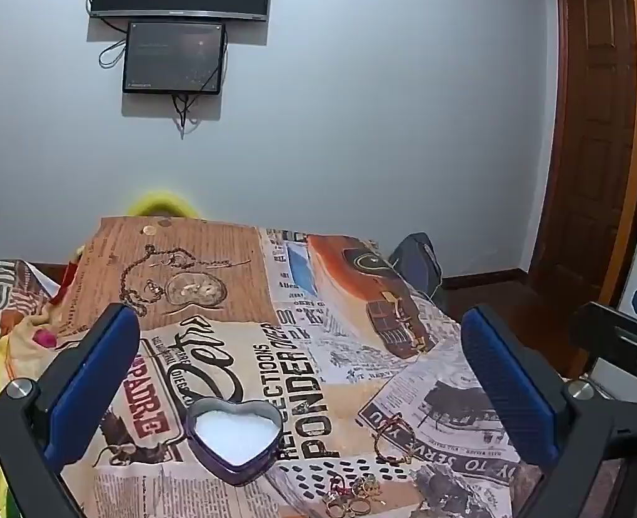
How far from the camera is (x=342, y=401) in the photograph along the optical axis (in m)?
0.453

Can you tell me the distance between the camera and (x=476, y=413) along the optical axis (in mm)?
433

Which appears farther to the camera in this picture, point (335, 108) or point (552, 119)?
point (552, 119)

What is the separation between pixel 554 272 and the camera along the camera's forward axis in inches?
77.73

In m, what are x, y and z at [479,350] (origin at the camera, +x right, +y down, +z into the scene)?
(0.049, 0.029, 0.108)

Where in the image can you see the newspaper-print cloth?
(342, 346)

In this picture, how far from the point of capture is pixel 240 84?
4.678 feet

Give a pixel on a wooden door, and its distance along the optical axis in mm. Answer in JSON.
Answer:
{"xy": [592, 146], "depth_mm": 1627}

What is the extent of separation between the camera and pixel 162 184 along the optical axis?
4.890ft

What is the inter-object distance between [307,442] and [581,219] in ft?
6.700

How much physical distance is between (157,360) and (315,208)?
1324 millimetres

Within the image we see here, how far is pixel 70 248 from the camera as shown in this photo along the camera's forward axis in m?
1.463

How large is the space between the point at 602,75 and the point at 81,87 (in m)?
2.538

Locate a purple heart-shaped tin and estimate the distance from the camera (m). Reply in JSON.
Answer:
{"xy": [234, 440], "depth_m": 0.358}

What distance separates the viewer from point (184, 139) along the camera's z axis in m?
1.446

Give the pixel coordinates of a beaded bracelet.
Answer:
(392, 440)

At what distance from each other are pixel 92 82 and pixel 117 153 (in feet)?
1.065

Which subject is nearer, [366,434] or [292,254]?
[366,434]

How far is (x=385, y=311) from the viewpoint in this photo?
0.807 m

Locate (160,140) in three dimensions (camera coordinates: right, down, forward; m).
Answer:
(-0.644, -0.469, 1.418)

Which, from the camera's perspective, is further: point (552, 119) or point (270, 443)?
point (552, 119)
